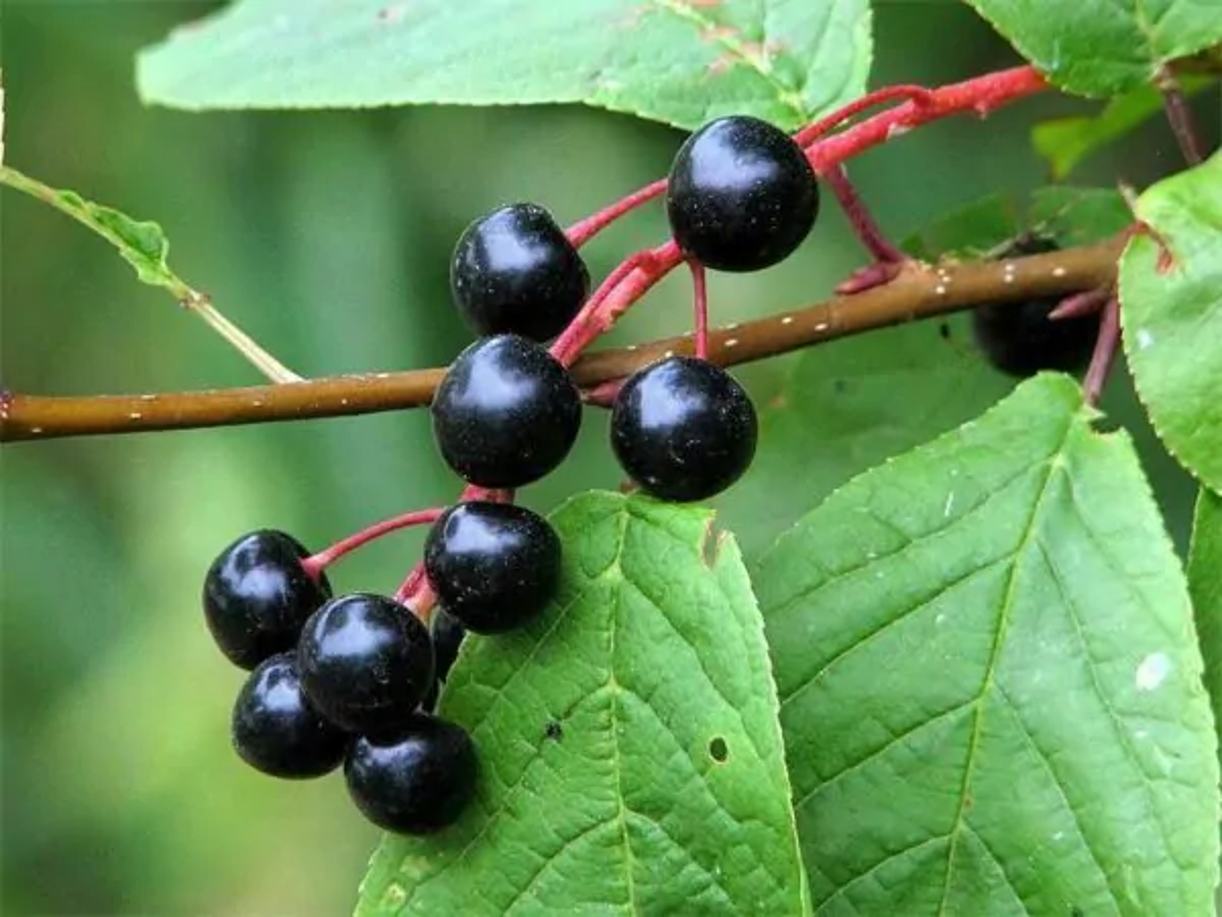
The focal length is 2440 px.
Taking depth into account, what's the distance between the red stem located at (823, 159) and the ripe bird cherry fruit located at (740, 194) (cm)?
1.2cm
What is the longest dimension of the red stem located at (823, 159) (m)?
0.046m
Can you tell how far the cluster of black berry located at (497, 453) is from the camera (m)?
0.121m
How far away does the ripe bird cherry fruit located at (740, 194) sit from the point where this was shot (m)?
0.125m
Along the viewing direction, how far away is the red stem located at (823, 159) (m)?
0.136m
